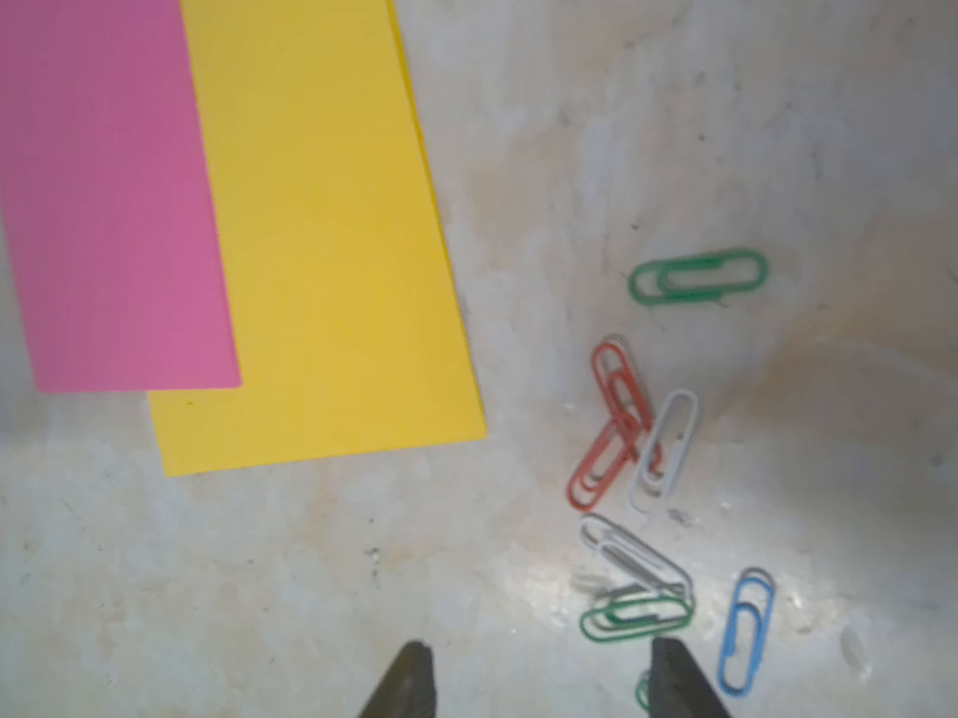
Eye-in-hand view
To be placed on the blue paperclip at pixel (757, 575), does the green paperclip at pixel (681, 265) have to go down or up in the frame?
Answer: down
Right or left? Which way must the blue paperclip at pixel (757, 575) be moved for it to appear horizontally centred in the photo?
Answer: left
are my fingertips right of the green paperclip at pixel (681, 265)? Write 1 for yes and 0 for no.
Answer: 0
